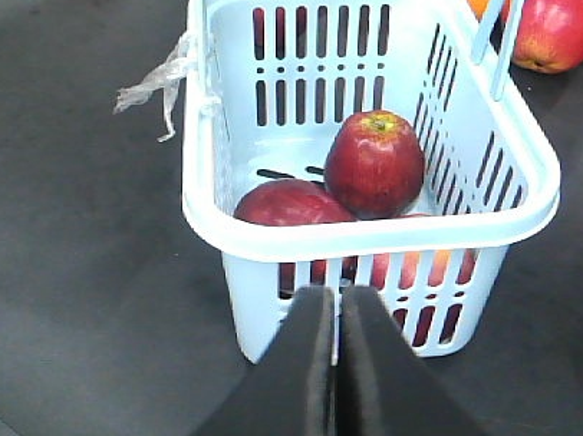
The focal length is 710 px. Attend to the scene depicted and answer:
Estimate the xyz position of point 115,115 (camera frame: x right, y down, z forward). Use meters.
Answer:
(-0.156, -0.091, 0.640)

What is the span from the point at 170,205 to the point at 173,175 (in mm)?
34

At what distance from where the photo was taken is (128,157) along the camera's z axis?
60.2 centimetres

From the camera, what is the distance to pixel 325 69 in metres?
0.566

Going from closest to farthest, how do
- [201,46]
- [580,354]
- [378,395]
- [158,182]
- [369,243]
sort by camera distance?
[378,395]
[369,243]
[201,46]
[580,354]
[158,182]

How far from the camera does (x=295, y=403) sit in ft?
0.269

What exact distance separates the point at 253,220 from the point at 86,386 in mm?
140

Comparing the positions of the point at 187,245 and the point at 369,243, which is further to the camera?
the point at 187,245

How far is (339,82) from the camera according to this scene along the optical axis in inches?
23.48

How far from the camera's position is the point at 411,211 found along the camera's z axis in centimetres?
54.6

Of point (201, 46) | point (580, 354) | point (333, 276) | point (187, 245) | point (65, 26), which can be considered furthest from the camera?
point (65, 26)

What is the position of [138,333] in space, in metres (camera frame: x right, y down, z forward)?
(-0.098, 0.075, 0.477)

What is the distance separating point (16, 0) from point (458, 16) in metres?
0.519

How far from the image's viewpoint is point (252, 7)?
52.4 cm

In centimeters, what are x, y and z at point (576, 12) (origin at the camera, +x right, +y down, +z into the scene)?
(26.3, -19.0, 63.3)

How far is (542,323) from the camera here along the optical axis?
1.579ft

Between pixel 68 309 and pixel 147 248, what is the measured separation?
0.224 ft

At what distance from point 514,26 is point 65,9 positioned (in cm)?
54.6

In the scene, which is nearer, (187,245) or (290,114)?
(187,245)

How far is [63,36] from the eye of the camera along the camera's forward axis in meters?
0.735

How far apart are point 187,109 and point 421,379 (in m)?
0.335

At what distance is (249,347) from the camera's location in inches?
17.34

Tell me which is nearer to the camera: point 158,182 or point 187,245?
point 187,245
